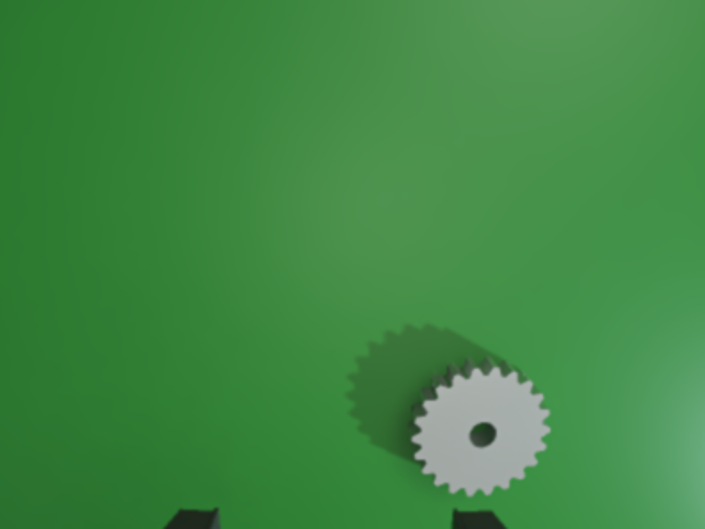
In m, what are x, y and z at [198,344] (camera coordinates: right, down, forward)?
(-0.058, 0.030, 0.219)

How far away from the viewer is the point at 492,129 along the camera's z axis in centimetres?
20.9

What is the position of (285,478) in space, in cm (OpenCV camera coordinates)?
(-2.6, 8.5, 22.9)

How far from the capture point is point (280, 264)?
0.704 ft

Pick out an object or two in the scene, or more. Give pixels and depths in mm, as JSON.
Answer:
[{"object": "gear", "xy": [488, 446], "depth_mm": 214}]

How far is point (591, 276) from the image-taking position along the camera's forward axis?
0.22 metres

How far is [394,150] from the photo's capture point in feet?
0.69

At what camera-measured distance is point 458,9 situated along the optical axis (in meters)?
0.20

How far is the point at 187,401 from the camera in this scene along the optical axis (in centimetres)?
22.2

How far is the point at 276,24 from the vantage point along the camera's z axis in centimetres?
20.1

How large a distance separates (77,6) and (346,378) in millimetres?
174

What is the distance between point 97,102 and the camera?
0.665ft
